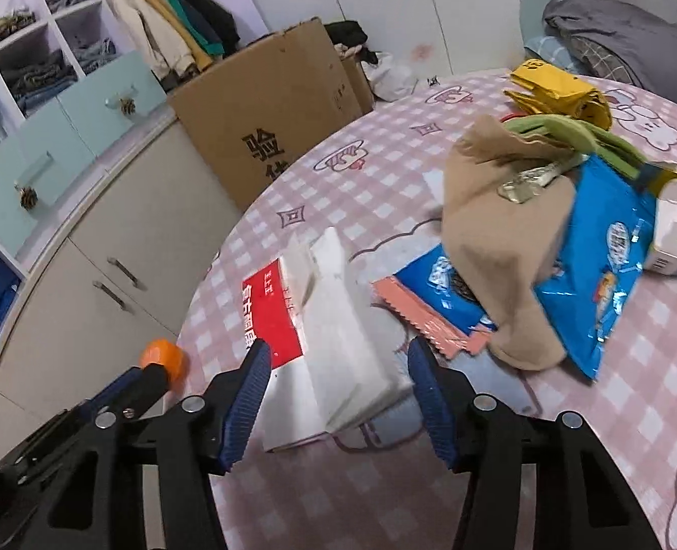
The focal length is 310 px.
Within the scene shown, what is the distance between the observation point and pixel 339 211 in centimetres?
21.3

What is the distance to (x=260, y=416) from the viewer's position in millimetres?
133

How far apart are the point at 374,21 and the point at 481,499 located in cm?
145.7

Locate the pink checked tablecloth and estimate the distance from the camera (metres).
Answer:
[338, 509], 0.095 metres

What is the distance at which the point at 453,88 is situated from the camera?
0.28m

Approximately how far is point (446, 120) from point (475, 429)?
0.26 m

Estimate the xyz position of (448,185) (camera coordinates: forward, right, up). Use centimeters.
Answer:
(14.8, 5.6, 4.5)

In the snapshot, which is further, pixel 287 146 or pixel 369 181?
pixel 287 146

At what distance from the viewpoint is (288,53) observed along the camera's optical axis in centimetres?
59.2

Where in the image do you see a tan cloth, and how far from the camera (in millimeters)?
[495,236], 113 millimeters

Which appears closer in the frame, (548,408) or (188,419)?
(188,419)

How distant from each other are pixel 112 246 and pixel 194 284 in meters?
0.29

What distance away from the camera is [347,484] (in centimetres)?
10.1

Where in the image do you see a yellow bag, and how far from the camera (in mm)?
(555, 90), 153 mm

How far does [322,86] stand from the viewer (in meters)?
0.67

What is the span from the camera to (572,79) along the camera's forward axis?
0.15 m

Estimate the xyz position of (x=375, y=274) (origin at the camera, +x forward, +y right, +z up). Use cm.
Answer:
(16.4, 1.9, 0.0)

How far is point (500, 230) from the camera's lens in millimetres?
115

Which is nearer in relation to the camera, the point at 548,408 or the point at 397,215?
the point at 548,408

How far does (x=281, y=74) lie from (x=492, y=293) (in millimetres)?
747
